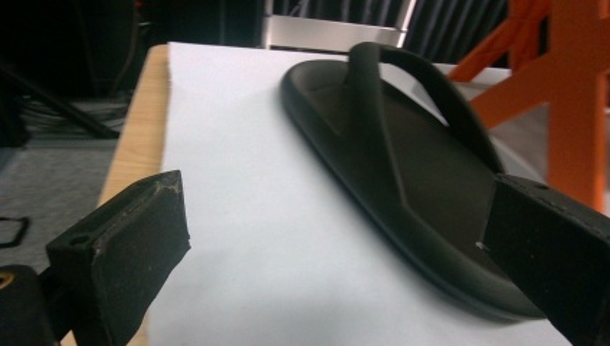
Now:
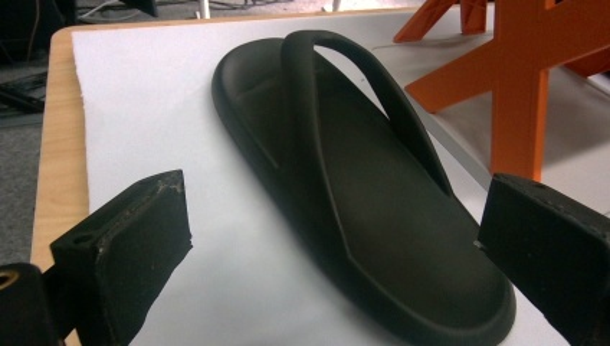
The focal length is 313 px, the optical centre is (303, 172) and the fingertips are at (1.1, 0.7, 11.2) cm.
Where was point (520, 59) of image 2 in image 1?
[577, 67]
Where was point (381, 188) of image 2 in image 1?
[438, 169]
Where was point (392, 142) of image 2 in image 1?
[449, 140]
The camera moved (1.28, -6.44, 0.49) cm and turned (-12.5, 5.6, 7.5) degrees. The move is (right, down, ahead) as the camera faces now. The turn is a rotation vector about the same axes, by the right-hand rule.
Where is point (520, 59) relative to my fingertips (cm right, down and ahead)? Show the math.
In image 1: (577, 67)
Lens distortion: small
Corrected for the turn = (577, 67) rotated by (12.5, -5.6, -7.5) degrees = (533, -40)
Shift in y = -40 - 59 = -99 px
Pixels from centre = -40 - 172 = -212 px
Depth = (focal length * move down - pixels from centre * move ahead) / shift = (313 * (-6.44) - (-212) * 0.49) / (-99) = (-2015.72 - (-103.88)) / (-99) = -1911.84 / (-99) = 19.3 cm
Right of the camera ≈ 13.5 cm
Down from the camera ≈ -7.1 cm
Offset = (right, down, depth) - fingertips = (13.5, -7.1, 19.3) - (1.1, 0.7, 11.2) = (12.4, -7.8, 8.1) cm
Would closing now pinch that exact spot? no
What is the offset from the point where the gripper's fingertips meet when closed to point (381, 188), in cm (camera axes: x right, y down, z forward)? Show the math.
In image 1: (438, 169)
Lens distortion: small
Corrected for the turn = (438, 169) rotated by (12.5, -5.6, -7.5) degrees = (401, 85)
Shift in y = 85 - 188 = -103 px
Pixels from centre = 85 - 172 = -87 px
Depth = (focal length * move down - pixels from centre * move ahead) / shift = (313 * (-6.44) - (-87) * 0.49) / (-103) = (-2015.72 - (-42.63)) / (-103) = -1973.09 / (-103) = 19.2 cm
Right of the camera = (x - centre x) * depth / focal length = (381 - 303) * 19.2 / 313 = 4.8 cm
Down from the camera = (y - centre y) * depth / focal length = (188 - 172) * 19.2 / 313 = 1.0 cm
Offset = (right, down, depth) - fingertips = (4.8, 1.0, 19.2) - (1.1, 0.7, 11.2) = (3.7, 0.3, 8.0) cm
Would closing now pinch that exact spot? no
